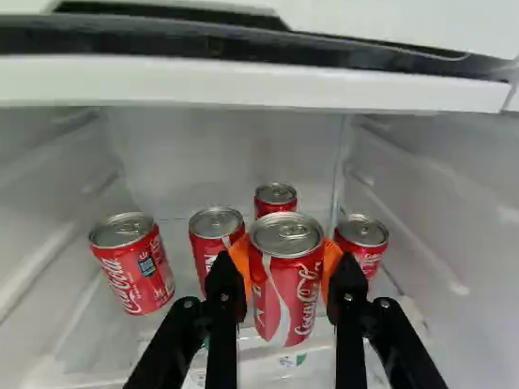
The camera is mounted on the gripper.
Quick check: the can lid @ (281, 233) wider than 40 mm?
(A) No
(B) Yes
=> (B)
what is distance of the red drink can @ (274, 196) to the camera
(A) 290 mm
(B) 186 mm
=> (A)
